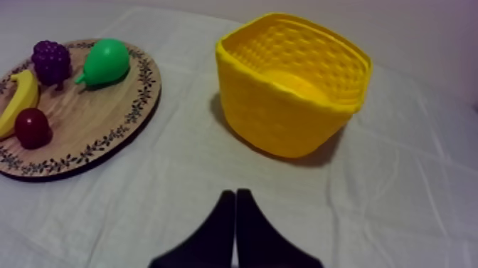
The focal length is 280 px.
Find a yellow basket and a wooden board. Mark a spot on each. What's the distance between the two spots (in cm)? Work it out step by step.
Yellow basket: at (294, 70), depth ≈ 46.7 cm
Wooden board: at (95, 116), depth ≈ 32.8 cm
Offset in the image plane ≈ 29.7 cm
Depth offset = 46.7 - 32.8 = 13.9 cm
Distance = √(offset in the image plane² + depth offset²) = √(29.7² + 13.9²) = 32.8 cm
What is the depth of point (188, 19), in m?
0.57
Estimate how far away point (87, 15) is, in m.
0.52
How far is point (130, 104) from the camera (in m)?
0.35
